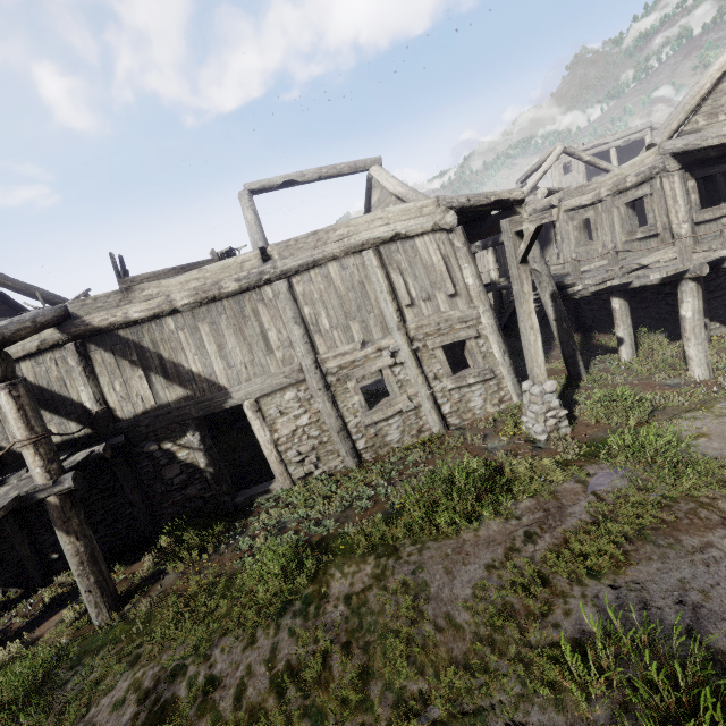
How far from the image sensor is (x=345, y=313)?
30.0 feet

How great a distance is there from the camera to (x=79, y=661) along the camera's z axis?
559 centimetres

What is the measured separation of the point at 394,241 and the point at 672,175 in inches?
334

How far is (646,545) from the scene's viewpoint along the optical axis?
479 centimetres

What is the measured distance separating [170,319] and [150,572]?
17.7ft

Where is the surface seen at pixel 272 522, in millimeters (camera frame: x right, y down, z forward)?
(-1964, 3471, 7906)

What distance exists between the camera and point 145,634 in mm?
5754

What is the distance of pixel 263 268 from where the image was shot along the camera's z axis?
8.69 m

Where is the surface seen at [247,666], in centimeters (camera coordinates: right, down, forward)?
(-149, 394, 471)

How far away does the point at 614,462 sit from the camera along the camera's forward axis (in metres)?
6.55

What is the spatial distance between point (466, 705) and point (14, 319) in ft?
29.3

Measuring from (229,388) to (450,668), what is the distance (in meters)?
6.91

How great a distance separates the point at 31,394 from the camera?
20.4ft

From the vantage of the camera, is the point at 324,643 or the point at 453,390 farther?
the point at 453,390

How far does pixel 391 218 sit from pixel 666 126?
905cm

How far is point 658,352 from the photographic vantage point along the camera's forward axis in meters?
11.0

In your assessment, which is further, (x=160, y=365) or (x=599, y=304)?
(x=599, y=304)

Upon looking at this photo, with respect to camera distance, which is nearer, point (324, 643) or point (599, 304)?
point (324, 643)

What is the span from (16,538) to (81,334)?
15.5 feet

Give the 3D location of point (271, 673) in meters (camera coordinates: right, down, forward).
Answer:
(-1.14, 3.88, 4.54)

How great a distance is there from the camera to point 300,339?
883 cm

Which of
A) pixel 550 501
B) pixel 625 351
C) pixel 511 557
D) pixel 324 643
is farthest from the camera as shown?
pixel 625 351

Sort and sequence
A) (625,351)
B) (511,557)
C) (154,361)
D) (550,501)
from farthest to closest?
(625,351) → (154,361) → (550,501) → (511,557)
